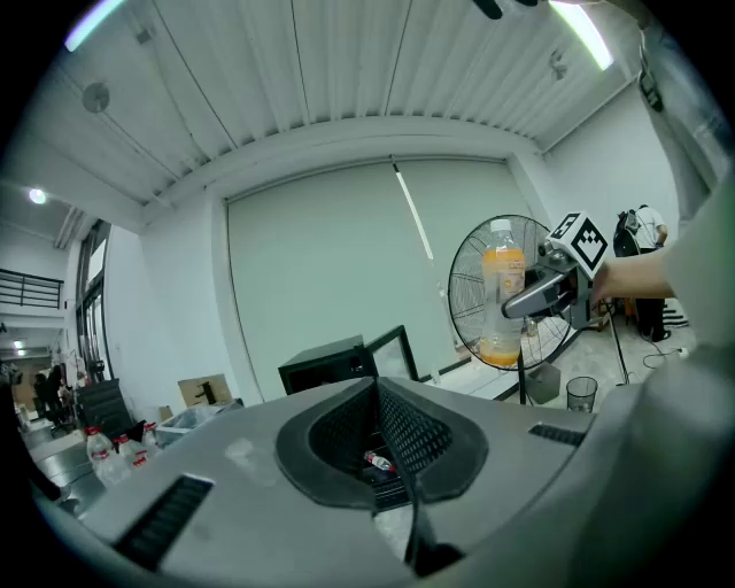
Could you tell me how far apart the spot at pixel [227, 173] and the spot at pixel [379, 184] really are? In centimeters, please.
139.3 centimeters
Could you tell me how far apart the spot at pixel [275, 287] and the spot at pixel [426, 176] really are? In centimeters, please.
174.4 centimeters
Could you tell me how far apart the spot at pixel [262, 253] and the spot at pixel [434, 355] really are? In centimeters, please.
165.8 centimeters
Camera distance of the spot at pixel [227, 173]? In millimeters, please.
1095 millimeters
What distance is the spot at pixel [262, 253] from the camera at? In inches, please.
50.5 inches
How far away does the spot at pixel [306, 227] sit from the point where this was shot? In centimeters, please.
133.3 centimeters
